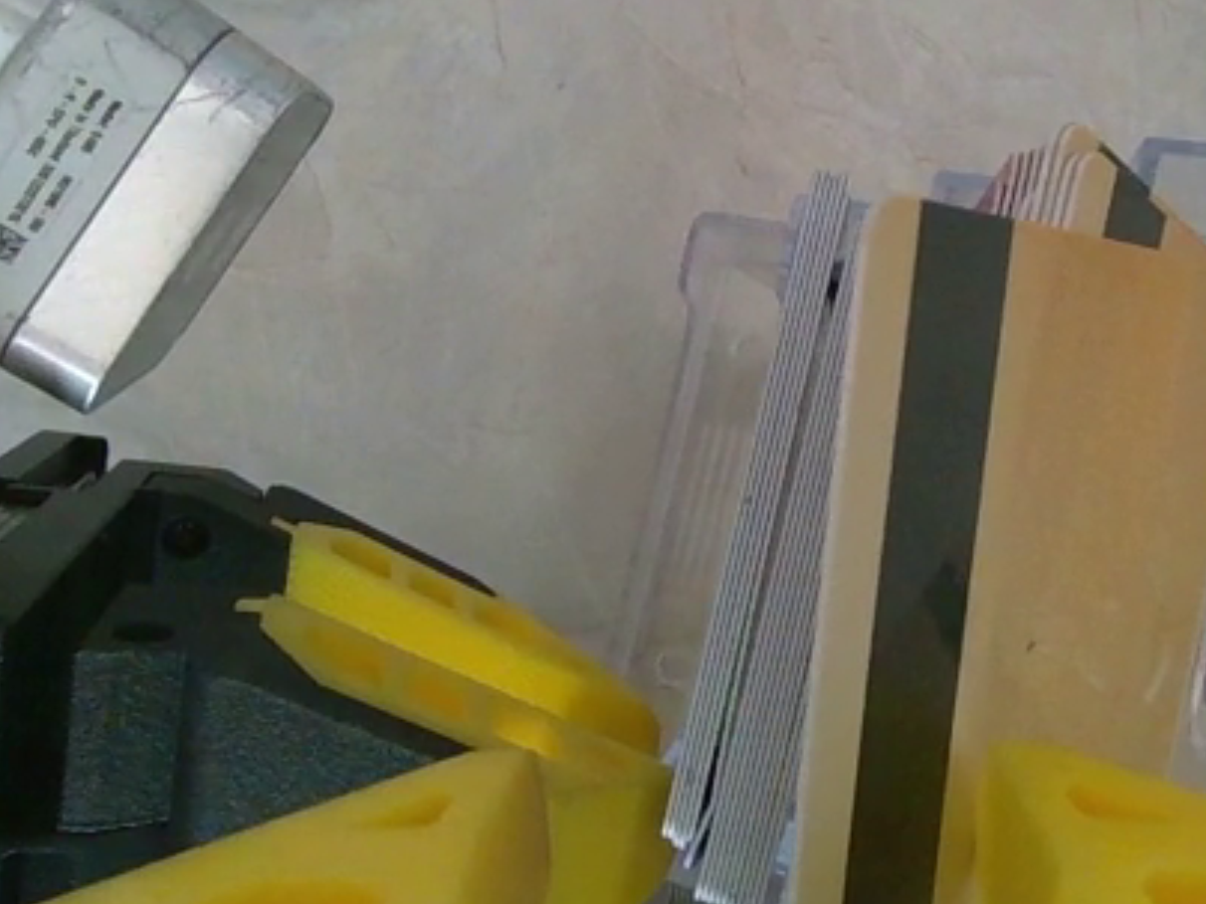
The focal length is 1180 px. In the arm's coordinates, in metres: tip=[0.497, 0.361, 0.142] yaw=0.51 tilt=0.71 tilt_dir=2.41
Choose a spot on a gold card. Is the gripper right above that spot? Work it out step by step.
Gold card: pixel (1034, 636)
Where the gripper would land: (753, 809)
Error right in the picture ≈ 0.021 m
Error up in the picture ≈ 0.013 m
Picture right, in the arm's axes = (cos(yaw), sin(yaw)) = (cos(0.51), sin(0.51)) = (0.873, 0.488)
Picture up, in the arm's axes = (-sin(yaw), cos(yaw)) = (-0.488, 0.873)
Move = error right × picture right + error up × picture up = 0.021 × (0.873, 0.488) + 0.013 × (-0.488, 0.873) = (0.012, 0.022) m
Target = tip + move = (0.497, 0.361) + (0.012, 0.022) = (0.509, 0.383) m
Distance to move = √(0.012² + 0.022²) = 0.025 m
Lined up (within 0.02 m)? 0.025 ≥ 0.02, so no
